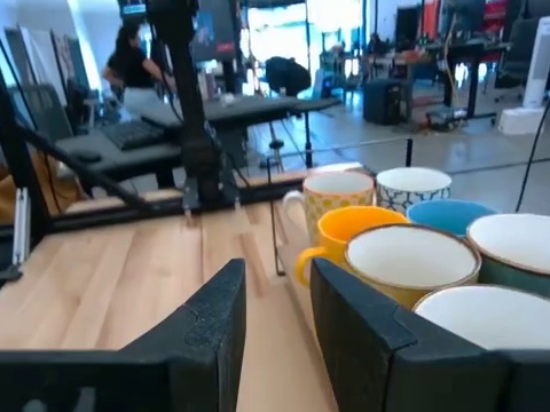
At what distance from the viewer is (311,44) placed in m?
4.753

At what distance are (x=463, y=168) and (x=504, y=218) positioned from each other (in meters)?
3.433

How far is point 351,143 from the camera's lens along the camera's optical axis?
396.9 cm

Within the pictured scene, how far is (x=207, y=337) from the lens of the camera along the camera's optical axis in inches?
2.47

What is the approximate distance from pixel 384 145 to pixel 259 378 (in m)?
3.878

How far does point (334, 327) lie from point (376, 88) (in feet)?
16.132

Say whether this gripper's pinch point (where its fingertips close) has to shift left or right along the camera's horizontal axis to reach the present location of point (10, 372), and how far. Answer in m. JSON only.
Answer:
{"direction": "left", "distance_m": 0.028}

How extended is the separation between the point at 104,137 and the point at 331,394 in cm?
120.9

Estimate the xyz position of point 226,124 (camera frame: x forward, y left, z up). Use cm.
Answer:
(115.8, 15.3, 25.4)

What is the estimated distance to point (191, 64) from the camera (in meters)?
0.679

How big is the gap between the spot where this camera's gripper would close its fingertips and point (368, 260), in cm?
18.8

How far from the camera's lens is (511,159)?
3.528m

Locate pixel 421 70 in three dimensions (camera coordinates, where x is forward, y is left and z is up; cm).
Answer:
(489.6, -184.5, 172.4)

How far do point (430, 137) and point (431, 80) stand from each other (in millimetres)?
1004

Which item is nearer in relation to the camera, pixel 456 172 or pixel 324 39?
pixel 456 172

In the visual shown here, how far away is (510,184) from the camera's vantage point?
9.831 ft

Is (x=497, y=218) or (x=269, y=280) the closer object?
(x=497, y=218)

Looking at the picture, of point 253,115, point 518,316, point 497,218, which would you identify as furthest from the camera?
point 253,115

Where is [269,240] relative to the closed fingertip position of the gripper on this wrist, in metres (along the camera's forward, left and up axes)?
(0.549, 0.013, -0.042)

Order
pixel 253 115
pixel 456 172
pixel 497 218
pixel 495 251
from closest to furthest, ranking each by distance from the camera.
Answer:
pixel 495 251 < pixel 497 218 < pixel 253 115 < pixel 456 172

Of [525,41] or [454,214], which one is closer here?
[454,214]

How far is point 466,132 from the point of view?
451.7 cm

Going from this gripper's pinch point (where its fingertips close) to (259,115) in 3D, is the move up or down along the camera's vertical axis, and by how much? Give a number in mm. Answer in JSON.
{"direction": "up", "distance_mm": 313}

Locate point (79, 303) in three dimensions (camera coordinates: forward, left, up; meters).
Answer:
(0.524, 0.285, -0.143)

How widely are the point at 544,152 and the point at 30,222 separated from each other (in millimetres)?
4198

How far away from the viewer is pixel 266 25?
14.557 feet

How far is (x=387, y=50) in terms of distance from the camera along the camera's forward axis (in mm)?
4877
